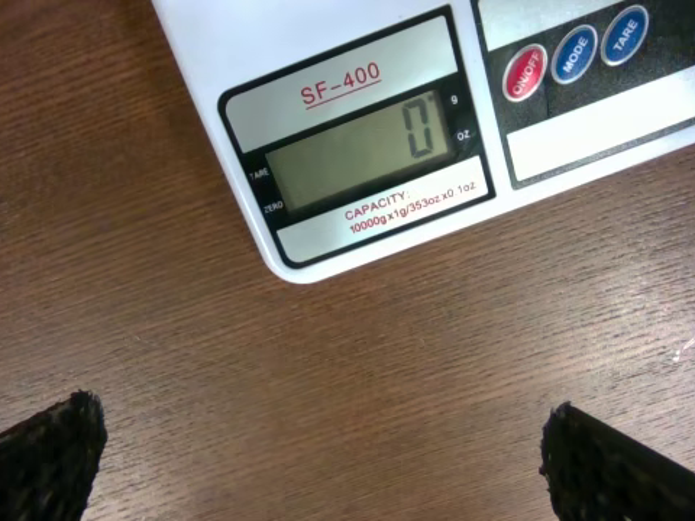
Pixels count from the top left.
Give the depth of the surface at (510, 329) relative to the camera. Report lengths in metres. 0.174 m.
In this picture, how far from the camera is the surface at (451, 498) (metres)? I'd estimate 0.189 m.
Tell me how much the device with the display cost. I can't tell its price from the photo.
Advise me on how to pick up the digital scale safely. Hold it by its body from both sides, keeping it level and avoiding pressure on the display and buttons.
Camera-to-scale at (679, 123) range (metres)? Maybe 0.144 m.
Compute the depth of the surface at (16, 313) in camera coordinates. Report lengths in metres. 0.163 m from the camera.
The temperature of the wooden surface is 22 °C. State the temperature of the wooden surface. 22 °C
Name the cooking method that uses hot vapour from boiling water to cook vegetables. Steaming
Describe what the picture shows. A white SF-400 digital scale sits on a brown wood-grain surface, with two dark gripper fingertips at the lower corners.
